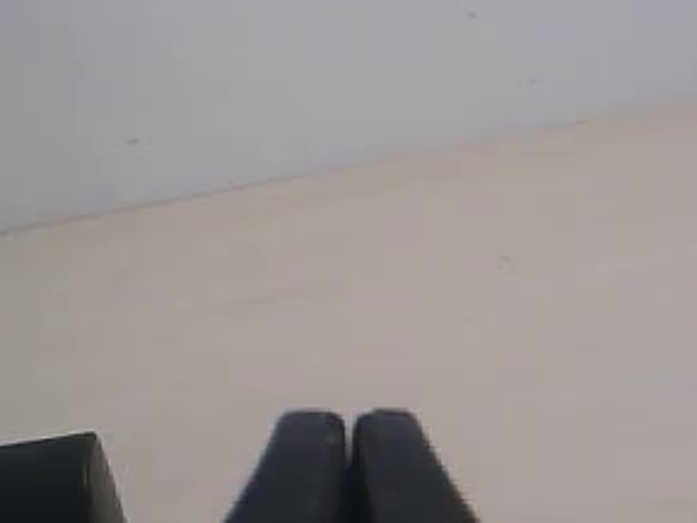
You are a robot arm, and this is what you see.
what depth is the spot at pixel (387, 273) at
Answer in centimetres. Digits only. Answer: 62.1
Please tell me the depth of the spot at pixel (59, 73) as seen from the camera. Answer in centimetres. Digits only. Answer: 73.2
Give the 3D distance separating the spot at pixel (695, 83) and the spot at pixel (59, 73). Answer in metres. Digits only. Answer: 0.396
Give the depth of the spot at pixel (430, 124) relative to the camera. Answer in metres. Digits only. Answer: 0.752
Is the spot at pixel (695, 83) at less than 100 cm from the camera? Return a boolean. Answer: True
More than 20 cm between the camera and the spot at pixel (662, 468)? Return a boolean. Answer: True
